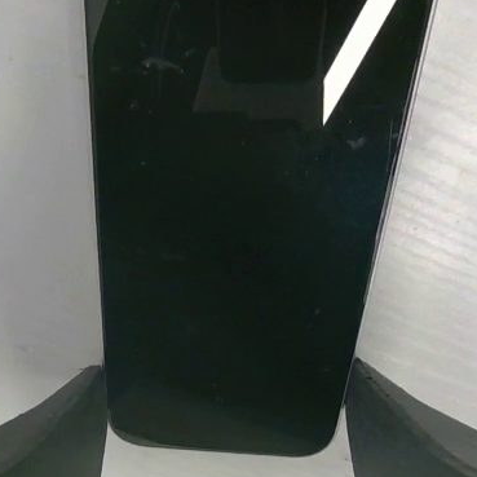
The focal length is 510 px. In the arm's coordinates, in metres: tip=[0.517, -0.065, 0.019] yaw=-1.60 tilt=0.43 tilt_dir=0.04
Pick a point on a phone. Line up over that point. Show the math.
Phone: pixel (250, 111)
Going straight down, the gripper lands at: (228, 371)
Offset right in the image: about 0.005 m
Offset up in the image: about 0.072 m
Image right, in the arm's axes = (cos(yaw), sin(yaw)) = (cos(-1.60), sin(-1.60)) = (-0.029, -1.000)
Image up, in the arm's axes = (-sin(yaw), cos(yaw)) = (1.000, -0.029)
Move = offset right * image right + offset up * image up = 0.005 * (-0.029, -1.000) + 0.072 * (1.000, -0.029) = (0.072, -0.007) m
New position = tip + move = (0.517, -0.065) + (0.072, -0.007) = (0.589, -0.072) m
Length of the move = sqrt(0.072^2 + (-0.007)^2) = 0.072 m
Lined up already (within 0.02 m)? 0.072 >= 0.02, so no
